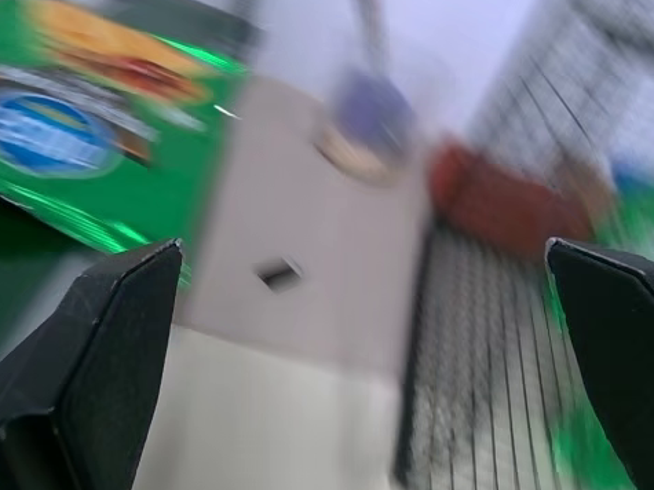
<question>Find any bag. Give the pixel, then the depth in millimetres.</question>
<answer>[47, 127], 259 mm</answer>
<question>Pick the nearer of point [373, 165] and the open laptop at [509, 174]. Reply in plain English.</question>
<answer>I can't see the open laptop here.</answer>
